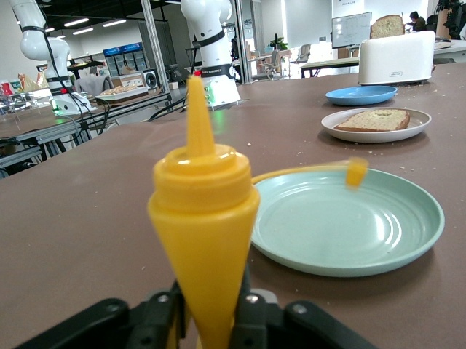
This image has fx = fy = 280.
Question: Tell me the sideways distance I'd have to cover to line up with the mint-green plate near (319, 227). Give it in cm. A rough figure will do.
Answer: 10 cm to the right

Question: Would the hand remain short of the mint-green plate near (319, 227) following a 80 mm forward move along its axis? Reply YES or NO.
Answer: YES

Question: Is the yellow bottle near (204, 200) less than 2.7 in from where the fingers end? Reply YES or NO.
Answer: NO

